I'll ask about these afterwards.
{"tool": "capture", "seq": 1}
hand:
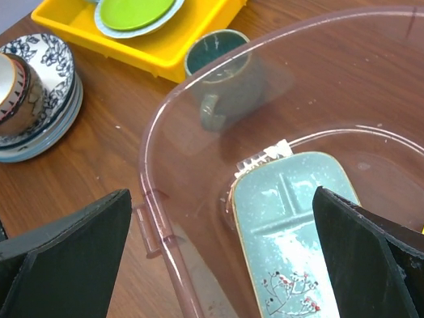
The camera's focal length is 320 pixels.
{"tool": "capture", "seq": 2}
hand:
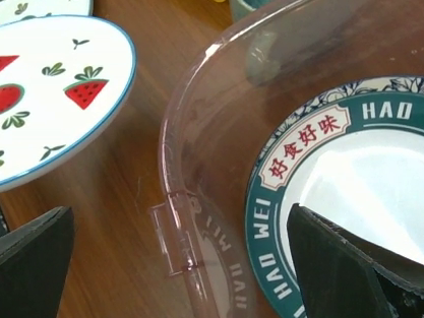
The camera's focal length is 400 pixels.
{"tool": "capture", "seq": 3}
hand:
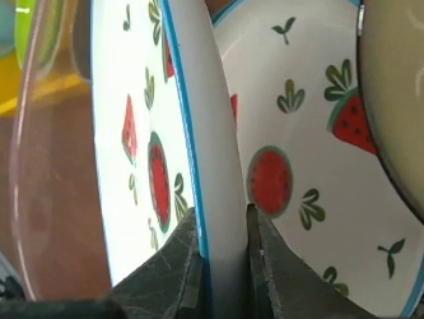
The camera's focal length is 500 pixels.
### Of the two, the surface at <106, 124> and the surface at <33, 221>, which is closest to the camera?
the surface at <106, 124>

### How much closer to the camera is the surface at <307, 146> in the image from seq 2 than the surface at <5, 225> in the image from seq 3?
547 mm

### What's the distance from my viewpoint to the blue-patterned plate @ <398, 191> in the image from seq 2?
roughly 308 mm

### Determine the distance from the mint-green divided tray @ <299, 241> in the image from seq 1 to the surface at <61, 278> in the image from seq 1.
roughly 306 mm

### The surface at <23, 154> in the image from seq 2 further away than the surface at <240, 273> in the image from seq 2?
nope

